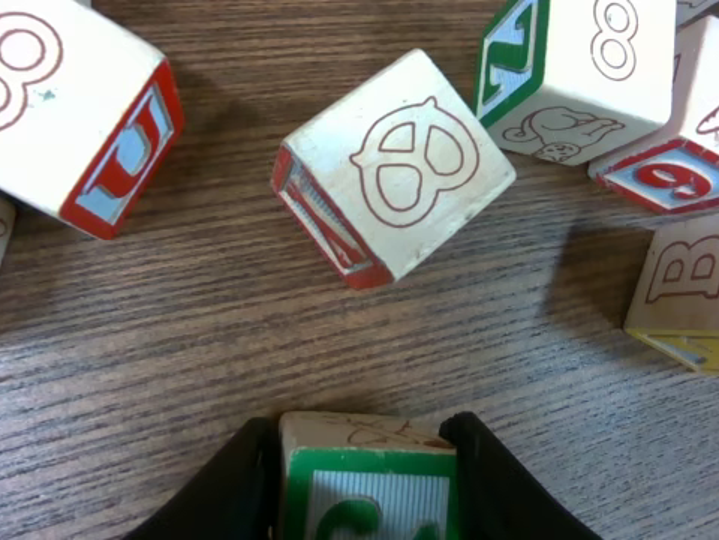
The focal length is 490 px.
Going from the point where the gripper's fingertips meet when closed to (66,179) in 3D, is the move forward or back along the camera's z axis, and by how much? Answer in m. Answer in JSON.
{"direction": "back", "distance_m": 0.023}

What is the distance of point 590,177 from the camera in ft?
0.425

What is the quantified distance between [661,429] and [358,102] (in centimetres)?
11.8

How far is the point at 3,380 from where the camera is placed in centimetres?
9.2

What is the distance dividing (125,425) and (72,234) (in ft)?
0.129

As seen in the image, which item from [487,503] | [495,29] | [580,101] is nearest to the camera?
[487,503]

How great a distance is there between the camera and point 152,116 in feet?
0.279

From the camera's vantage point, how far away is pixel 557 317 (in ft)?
0.407

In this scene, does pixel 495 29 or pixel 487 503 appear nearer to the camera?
pixel 487 503

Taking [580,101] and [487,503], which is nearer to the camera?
[487,503]

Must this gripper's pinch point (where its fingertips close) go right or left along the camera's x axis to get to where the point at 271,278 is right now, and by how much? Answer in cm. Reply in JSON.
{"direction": "left", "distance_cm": 1.9}

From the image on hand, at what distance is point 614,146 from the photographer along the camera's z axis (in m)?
0.110

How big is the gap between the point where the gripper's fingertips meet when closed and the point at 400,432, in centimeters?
0.9

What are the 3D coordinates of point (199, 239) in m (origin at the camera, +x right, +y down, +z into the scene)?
(-0.034, -0.007, 0.104)

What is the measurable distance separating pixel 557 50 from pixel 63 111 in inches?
3.41

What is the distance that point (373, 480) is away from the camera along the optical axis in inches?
3.01

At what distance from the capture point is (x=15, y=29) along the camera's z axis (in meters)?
0.071

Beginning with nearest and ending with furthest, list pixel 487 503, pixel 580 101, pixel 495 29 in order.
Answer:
1. pixel 487 503
2. pixel 580 101
3. pixel 495 29

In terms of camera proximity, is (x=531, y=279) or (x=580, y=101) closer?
(x=580, y=101)

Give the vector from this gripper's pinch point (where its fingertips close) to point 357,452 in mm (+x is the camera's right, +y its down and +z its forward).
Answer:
(0, -5, -19)

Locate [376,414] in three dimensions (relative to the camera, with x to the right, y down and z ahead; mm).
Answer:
(4, 33, 110)

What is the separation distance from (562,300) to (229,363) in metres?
0.084

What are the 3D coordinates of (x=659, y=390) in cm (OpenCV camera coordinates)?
(8.1, 3.3, 13.0)

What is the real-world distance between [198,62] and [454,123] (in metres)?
0.061

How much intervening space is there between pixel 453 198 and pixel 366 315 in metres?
0.040

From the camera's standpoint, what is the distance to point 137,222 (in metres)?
0.101

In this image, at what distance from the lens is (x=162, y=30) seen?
10.5 cm
